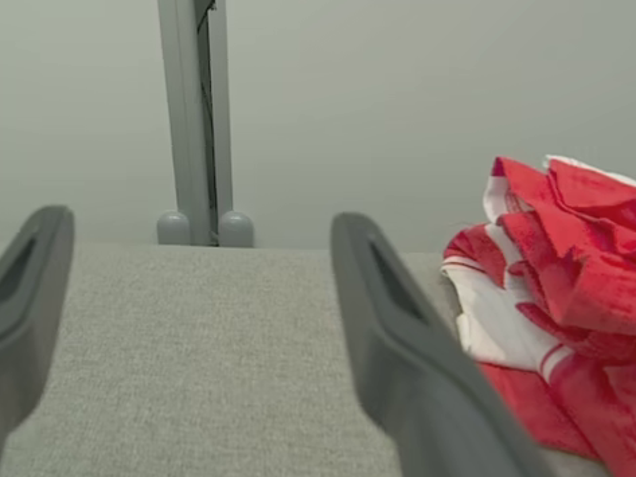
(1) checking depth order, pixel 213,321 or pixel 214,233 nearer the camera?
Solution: Pixel 213,321
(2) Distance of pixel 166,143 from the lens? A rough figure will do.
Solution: 28 inches
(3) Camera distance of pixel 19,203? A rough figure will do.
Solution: 29 inches
